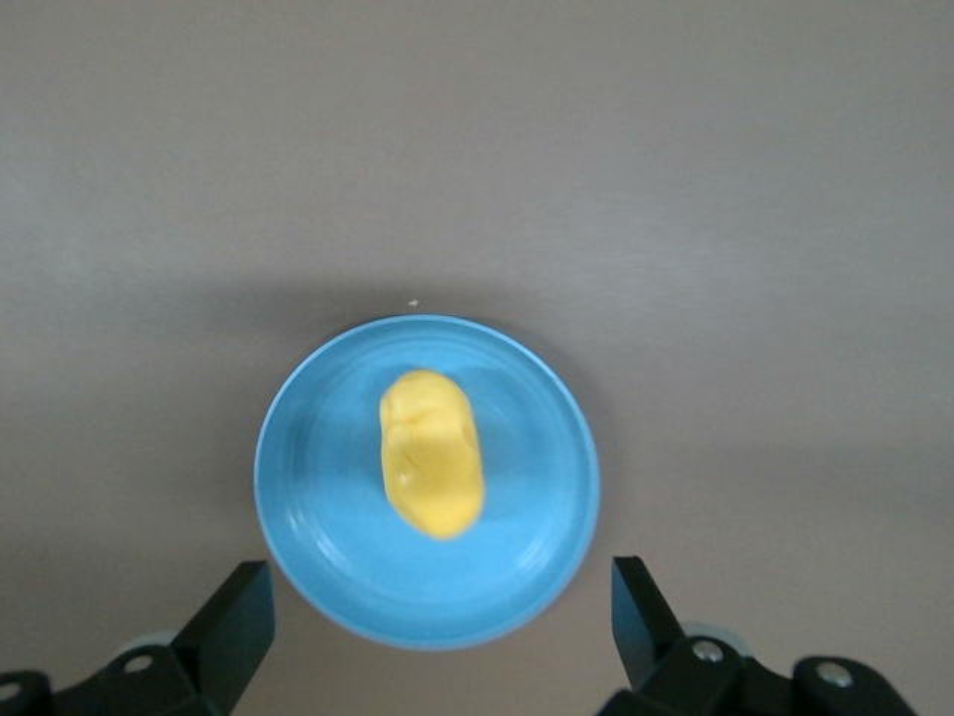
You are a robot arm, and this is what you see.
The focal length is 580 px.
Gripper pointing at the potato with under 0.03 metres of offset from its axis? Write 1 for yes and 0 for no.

1

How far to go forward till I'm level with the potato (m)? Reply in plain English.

Moving straight along its axis, the tool tip reaches the level of the potato after 0.143 metres.

